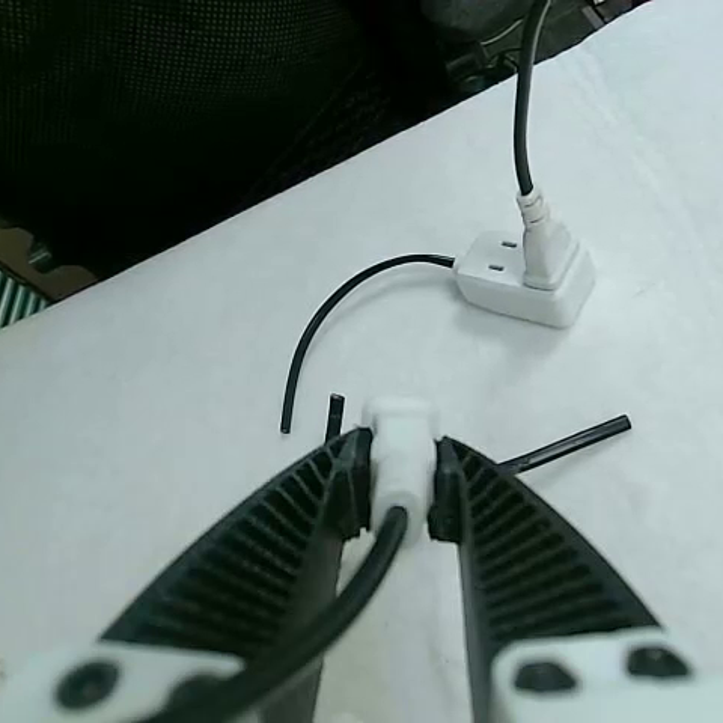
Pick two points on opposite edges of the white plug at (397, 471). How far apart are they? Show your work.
Physical span ≈ 1.2 cm
Opposite edges: (372, 471), (434, 471)
Span in pixels = 434 − 372 = 62 px
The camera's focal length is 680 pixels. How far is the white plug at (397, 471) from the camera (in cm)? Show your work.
Distance = focal length × physical span ÷ span in pixels = 680 × 1.2 ÷ 62 = 13.2 cm
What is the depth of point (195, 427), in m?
0.318
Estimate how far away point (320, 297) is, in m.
0.328
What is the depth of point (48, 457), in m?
0.353
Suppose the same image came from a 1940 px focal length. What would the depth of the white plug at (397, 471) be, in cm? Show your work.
Distance = focal length × physical span ÷ span in pixels = 1940 × 1.2 ÷ 62 = 37.5 cm
